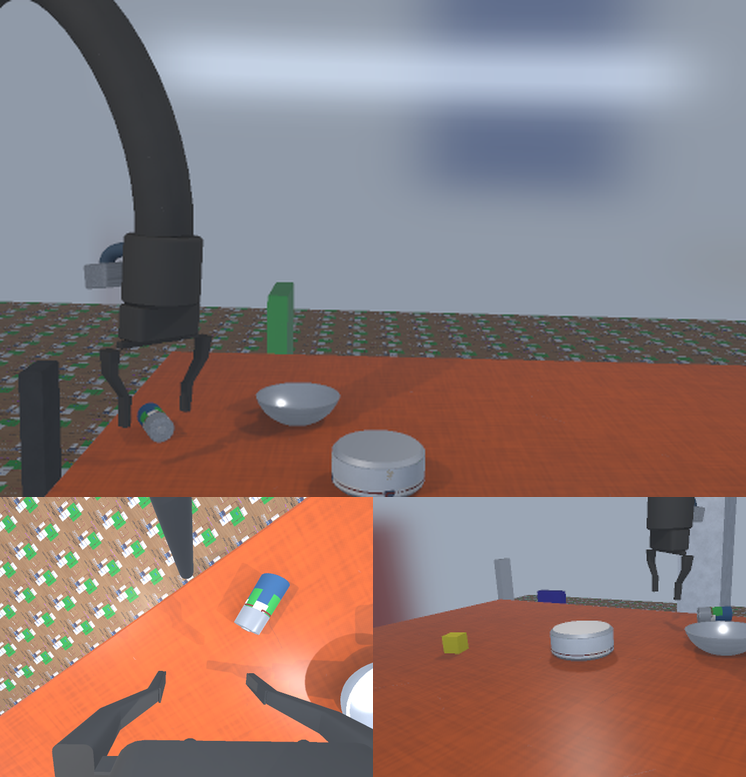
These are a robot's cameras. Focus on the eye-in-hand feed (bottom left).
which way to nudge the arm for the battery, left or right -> right
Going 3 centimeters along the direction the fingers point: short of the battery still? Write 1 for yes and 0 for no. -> 0
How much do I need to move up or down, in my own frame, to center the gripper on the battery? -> up: 6.0 centimeters
